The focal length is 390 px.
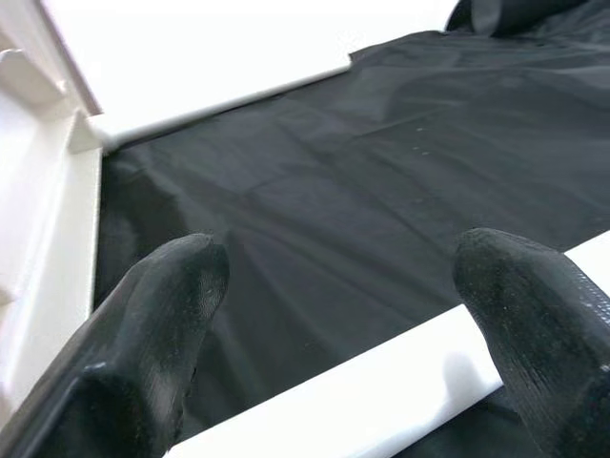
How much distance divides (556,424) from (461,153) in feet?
0.899

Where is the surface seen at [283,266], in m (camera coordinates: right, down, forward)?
(-0.014, 0.021, 0.226)

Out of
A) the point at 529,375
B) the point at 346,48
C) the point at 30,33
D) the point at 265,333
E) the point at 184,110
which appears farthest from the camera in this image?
the point at 346,48

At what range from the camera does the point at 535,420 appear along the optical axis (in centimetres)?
7.0

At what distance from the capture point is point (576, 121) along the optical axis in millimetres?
324

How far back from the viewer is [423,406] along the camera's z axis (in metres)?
0.126

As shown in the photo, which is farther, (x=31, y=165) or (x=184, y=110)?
(x=184, y=110)

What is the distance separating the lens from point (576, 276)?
2.64 inches

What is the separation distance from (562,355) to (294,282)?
15.7 cm

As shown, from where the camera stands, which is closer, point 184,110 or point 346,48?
point 184,110

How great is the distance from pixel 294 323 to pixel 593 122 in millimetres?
305

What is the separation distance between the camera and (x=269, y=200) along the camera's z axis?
298mm

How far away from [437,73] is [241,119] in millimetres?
259

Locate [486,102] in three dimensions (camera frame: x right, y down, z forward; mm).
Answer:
(184, -131, 397)

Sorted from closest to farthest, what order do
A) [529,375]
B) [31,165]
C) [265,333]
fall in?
[529,375], [265,333], [31,165]

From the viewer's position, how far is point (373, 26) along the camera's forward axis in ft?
2.064

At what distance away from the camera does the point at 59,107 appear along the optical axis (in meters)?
0.340

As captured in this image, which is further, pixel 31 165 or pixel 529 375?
pixel 31 165

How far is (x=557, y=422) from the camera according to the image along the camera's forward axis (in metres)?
0.065

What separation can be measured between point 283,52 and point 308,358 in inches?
21.03

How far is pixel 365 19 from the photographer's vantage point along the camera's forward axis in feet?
2.033

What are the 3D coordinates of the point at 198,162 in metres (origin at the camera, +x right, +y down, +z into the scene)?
(-0.108, -0.068, 0.389)

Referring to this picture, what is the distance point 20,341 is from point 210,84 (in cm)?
47.9
